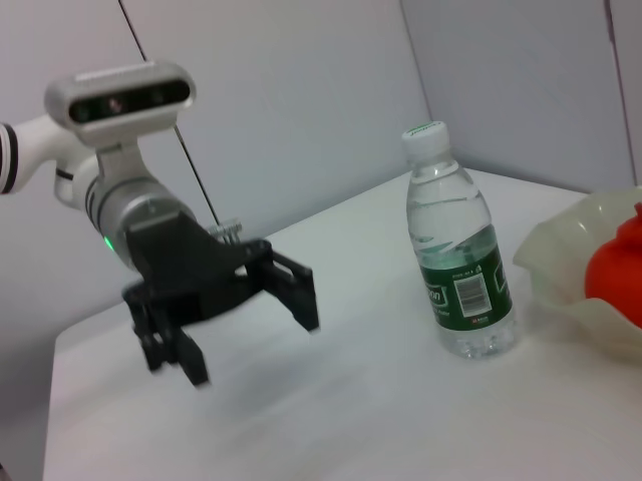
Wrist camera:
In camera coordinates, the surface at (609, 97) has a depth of 579 millimeters.
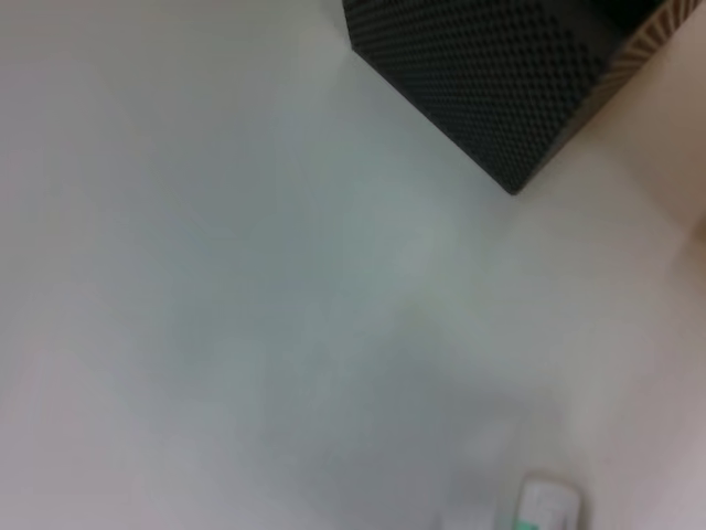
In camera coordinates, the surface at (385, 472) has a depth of 200 millimeters.
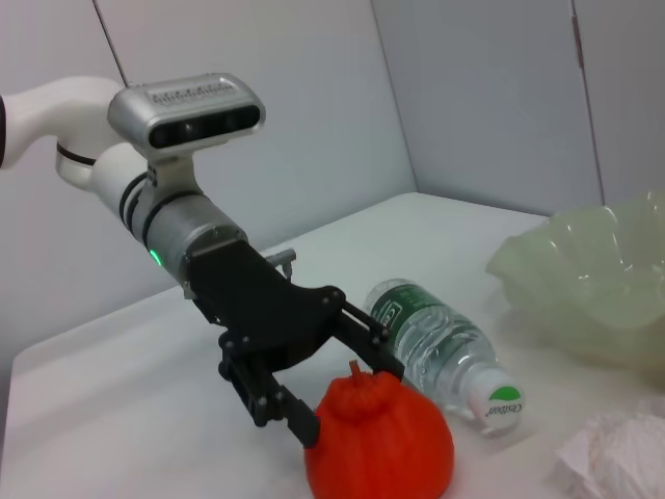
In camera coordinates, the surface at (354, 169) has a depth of 962 millimeters.
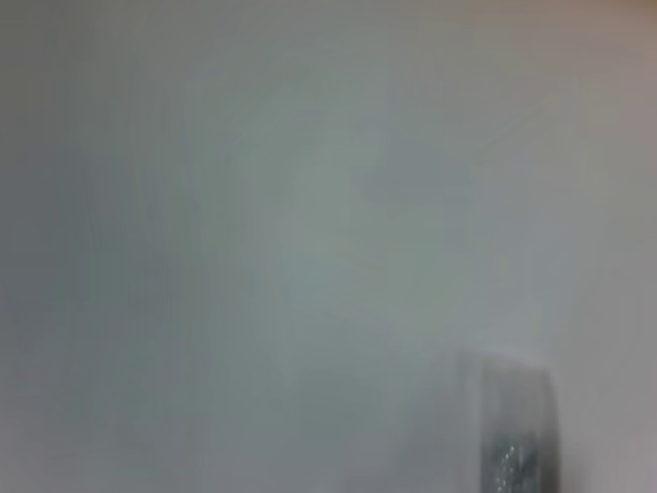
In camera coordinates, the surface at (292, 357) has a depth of 213 millimeters.
